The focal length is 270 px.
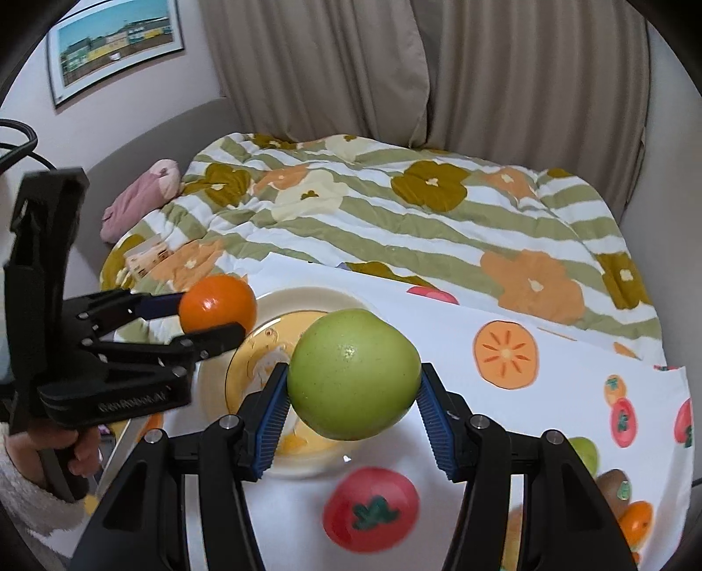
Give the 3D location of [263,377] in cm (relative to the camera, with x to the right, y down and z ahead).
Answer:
(-8.9, 7.8, 25.7)

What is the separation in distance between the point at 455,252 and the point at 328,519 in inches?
22.81

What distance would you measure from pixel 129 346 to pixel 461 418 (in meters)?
0.152

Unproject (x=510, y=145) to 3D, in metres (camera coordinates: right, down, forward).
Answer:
(0.693, -0.675, 0.877)

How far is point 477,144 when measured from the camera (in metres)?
0.942

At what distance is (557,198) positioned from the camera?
70.5cm

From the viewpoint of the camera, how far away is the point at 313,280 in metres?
0.354

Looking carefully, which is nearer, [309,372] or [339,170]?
[309,372]

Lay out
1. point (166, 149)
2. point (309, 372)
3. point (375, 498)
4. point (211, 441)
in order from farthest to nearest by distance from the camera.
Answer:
1. point (166, 149)
2. point (375, 498)
3. point (309, 372)
4. point (211, 441)

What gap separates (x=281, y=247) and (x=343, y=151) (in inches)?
24.75

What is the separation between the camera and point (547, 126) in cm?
72.0

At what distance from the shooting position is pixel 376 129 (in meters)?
1.031

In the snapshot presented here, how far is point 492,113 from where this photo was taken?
80.6 cm

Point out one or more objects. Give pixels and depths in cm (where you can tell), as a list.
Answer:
- kiwi (614, 483)
- green apple (353, 398): 8.8 cm
- pink cushion (141, 198): 70.0 cm
- white tablecloth (549, 374): 22.6 cm
- small green fruit (586, 453)

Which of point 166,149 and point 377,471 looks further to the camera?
point 166,149

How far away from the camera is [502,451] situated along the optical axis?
2.24 inches

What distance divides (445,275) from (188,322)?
51.4cm

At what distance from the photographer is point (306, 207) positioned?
2.542 feet
